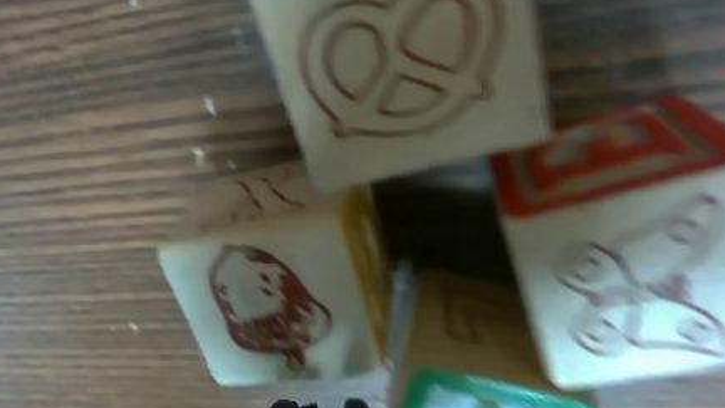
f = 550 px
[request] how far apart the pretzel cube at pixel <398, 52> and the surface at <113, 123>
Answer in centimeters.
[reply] 6.7 centimeters
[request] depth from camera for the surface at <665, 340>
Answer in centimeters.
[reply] 7.7 centimeters
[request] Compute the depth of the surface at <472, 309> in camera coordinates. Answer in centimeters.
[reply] 9.9 centimeters
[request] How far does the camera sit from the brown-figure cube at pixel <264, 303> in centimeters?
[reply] 8.3 centimeters
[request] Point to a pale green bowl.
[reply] The camera can't see the pale green bowl from here.
